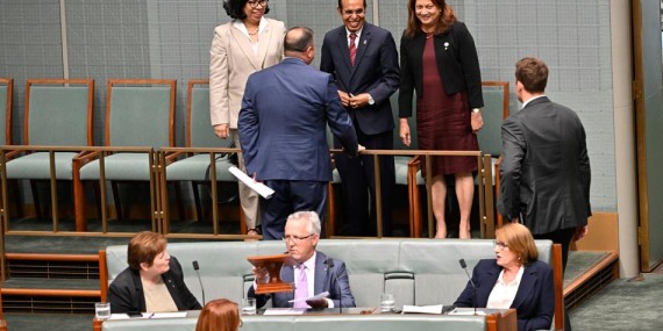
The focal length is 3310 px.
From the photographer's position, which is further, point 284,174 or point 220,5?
point 220,5

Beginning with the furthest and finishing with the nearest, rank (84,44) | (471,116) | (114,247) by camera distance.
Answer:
(84,44)
(471,116)
(114,247)

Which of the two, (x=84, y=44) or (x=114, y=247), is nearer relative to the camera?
(x=114, y=247)

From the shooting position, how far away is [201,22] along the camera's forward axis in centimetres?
2135

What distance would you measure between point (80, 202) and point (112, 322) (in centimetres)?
713

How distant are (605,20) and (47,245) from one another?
3662mm

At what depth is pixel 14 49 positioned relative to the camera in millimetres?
22270

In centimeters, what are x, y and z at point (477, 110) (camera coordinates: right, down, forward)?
(81, -30, 1840)

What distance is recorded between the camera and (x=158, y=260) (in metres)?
14.5

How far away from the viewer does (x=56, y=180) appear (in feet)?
71.2

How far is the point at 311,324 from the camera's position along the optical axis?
13180 millimetres

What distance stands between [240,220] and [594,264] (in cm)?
300

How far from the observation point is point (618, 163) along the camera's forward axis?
19.7 meters

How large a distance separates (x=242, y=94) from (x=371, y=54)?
3.28 feet

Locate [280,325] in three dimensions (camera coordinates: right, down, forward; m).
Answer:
(-0.20, 0.64, 13.16)

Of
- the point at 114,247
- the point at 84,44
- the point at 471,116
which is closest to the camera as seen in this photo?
the point at 114,247

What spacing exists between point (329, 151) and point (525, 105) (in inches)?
84.3

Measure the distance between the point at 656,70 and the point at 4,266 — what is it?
4.18 meters

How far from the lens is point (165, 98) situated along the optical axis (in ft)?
70.1

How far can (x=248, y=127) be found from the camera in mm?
17282

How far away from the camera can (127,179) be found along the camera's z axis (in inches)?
813

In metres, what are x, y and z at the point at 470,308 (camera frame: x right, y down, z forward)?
(0.58, 0.59, 13.71)

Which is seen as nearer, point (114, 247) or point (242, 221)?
point (114, 247)
